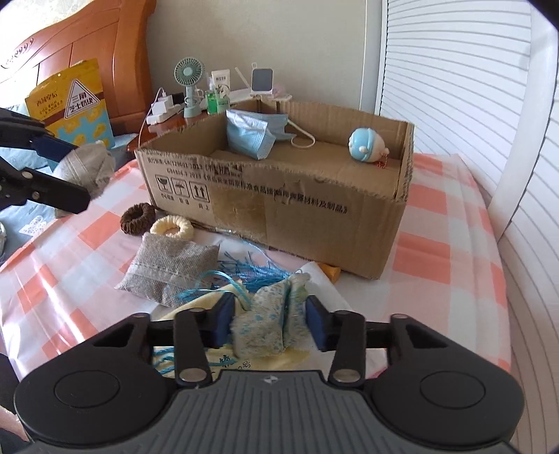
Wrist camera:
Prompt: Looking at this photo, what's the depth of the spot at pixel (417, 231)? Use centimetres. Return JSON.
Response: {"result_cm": 23.7}

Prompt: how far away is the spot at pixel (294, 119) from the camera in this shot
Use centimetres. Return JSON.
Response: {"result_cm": 38.8}

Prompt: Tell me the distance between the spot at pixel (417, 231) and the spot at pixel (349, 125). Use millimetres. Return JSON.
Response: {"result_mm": 203}

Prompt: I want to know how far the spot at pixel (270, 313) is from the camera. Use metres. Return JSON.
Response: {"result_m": 0.138}

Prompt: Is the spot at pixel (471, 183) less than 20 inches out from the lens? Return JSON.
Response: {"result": true}

